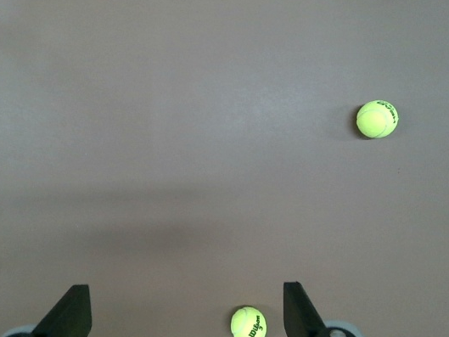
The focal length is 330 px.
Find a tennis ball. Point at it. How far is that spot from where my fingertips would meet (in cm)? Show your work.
Where the fingertips would meet: pixel (187, 288), depth ≈ 16.4 cm
Tennis ball: pixel (378, 118), depth ≈ 56.6 cm
Forward = object depth - fingertip depth = 56.6 - 16.4 = 40.2 cm
Right of the fingertips ≈ 30.4 cm
Down from the fingertips ≈ -14.7 cm
Straight-line distance = √(forward² + right² + down²) = √(40.2² + 30.4² + (-14.7)²) = 52.5 cm
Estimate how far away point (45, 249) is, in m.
0.661
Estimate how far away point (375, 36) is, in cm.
60.2
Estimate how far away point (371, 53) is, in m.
0.605
